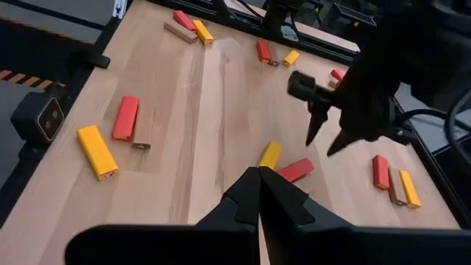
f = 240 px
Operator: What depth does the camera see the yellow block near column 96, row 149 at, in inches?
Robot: 11.8 in
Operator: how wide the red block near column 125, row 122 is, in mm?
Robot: 25 mm
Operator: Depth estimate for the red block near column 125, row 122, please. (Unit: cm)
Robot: 33.8 cm
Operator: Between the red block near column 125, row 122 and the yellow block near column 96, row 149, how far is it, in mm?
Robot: 57 mm
